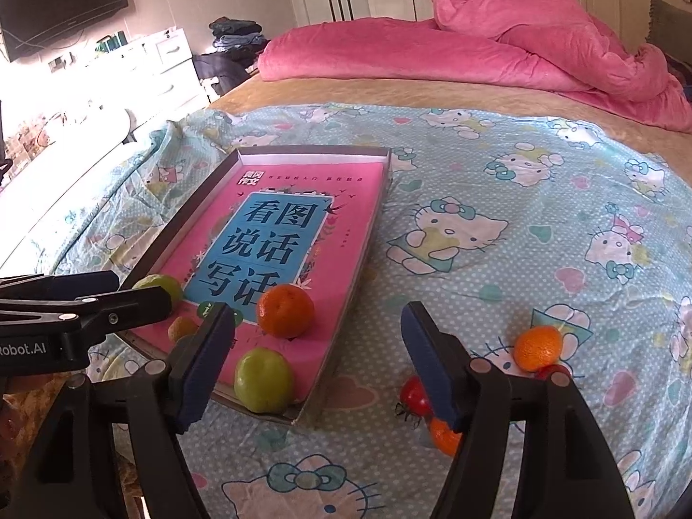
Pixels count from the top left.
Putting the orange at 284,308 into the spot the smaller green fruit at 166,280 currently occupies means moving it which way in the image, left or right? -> Left.
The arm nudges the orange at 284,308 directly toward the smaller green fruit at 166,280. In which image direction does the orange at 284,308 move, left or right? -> Left.
